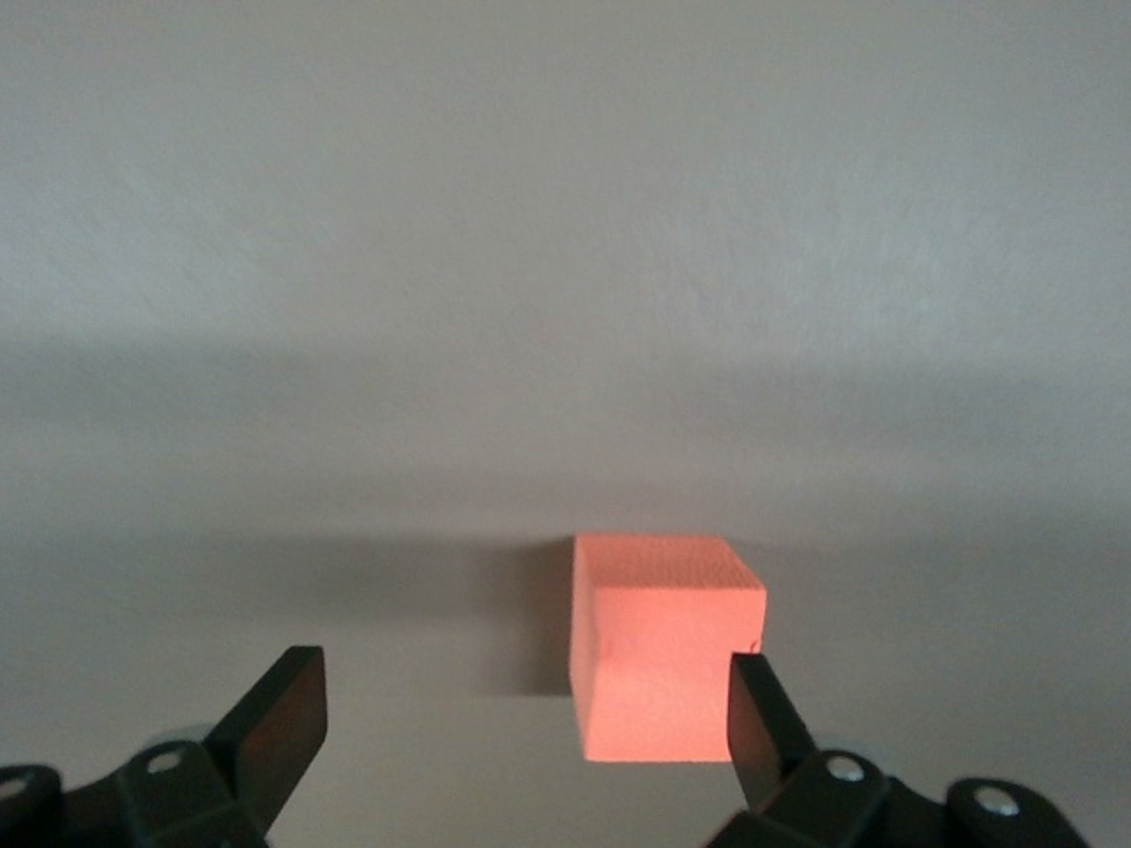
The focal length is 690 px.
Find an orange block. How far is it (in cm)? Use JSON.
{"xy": [665, 605], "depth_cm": 22.0}
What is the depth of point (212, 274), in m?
0.249
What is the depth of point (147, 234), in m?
0.246
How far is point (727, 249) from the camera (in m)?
0.259
